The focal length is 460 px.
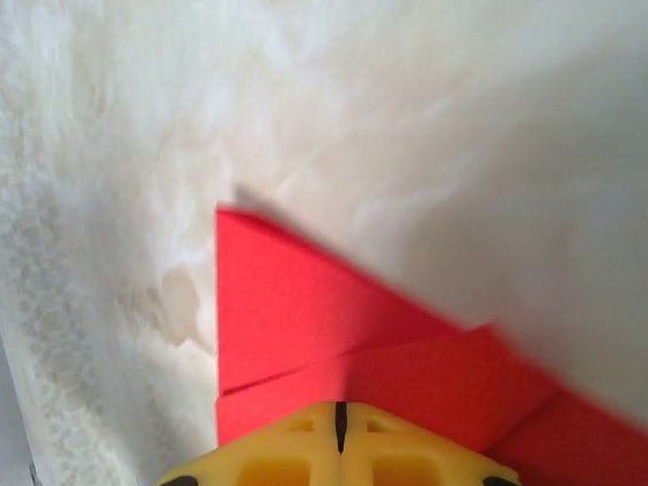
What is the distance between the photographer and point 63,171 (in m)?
0.215

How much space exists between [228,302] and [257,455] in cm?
5.1

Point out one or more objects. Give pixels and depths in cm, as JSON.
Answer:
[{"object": "red paper", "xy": [307, 319], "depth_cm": 9.5}]

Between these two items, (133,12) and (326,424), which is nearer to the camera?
(326,424)

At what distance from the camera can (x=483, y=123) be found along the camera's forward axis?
6.2 centimetres

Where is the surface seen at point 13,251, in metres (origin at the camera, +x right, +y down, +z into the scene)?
(-0.242, 0.007, 0.361)

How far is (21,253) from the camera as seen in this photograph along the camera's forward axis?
338 mm

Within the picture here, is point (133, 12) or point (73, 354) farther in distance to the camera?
point (73, 354)

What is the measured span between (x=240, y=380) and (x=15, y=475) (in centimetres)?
67.0

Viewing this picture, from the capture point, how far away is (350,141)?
0.080 metres

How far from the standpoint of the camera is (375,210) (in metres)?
0.079

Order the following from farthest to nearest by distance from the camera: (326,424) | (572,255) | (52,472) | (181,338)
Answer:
1. (52,472)
2. (181,338)
3. (326,424)
4. (572,255)

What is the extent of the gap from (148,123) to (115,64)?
2.7 cm

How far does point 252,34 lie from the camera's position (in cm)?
9.4

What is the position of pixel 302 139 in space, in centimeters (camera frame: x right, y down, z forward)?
(-0.4, -2.0, 8.9)

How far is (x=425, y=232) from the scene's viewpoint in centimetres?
7.2

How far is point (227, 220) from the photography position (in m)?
0.109

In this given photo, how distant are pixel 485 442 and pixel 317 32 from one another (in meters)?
0.074
